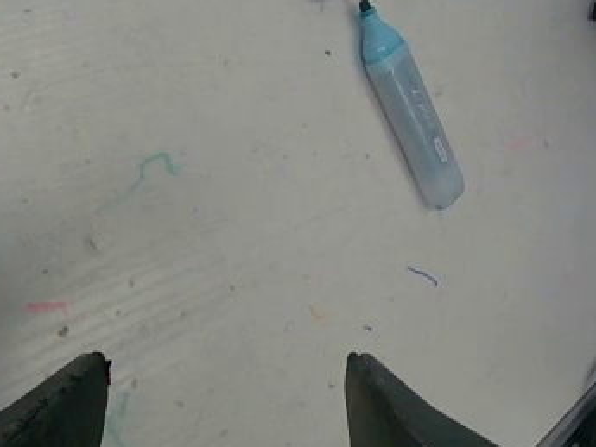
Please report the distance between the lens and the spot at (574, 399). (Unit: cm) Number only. 42.6
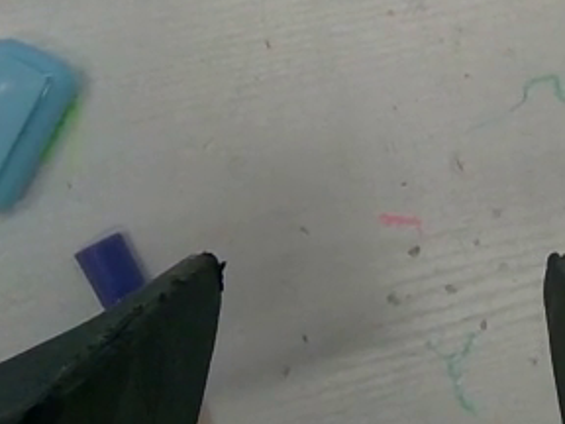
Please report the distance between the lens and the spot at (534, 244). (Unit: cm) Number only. 22.9
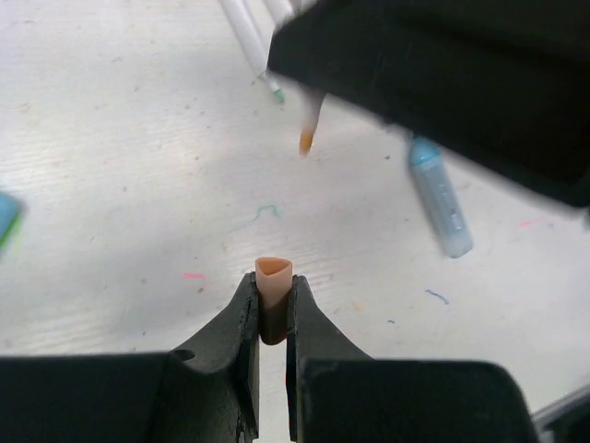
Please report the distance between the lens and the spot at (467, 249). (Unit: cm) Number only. 27.2
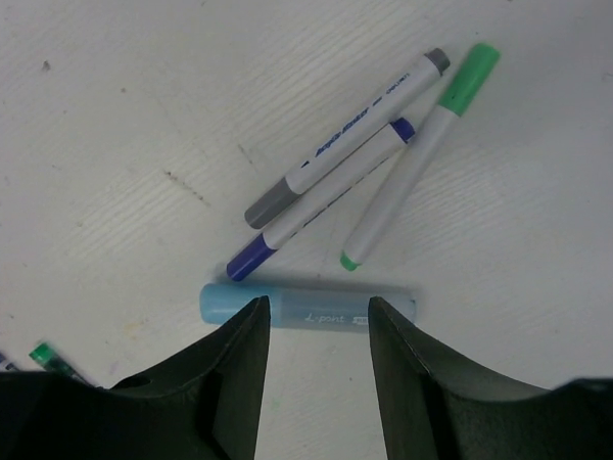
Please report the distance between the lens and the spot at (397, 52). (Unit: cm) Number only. 18.2
